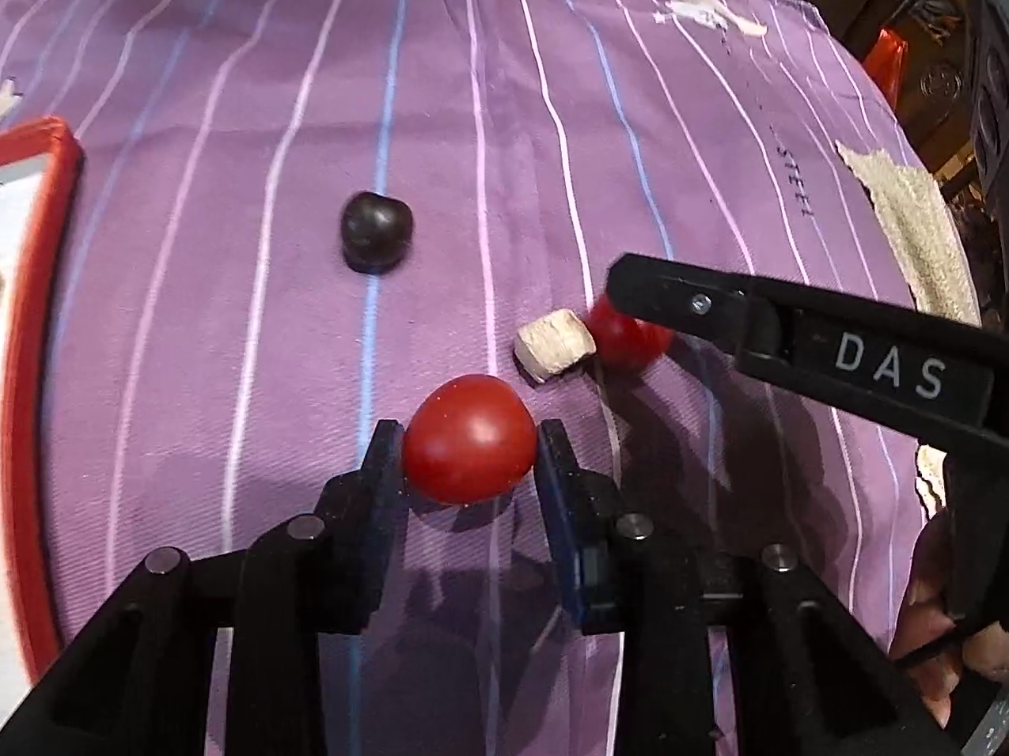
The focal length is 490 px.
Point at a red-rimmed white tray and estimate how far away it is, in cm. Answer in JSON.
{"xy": [56, 215], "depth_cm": 14.8}
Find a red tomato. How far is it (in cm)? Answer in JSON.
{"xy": [468, 439], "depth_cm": 10.7}
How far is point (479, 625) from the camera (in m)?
0.129
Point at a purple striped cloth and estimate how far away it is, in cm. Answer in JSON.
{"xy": [392, 51], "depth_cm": 23.7}
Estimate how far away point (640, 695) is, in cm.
4.3
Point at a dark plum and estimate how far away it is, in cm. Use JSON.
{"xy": [377, 232], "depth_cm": 16.7}
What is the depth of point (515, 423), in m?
0.111
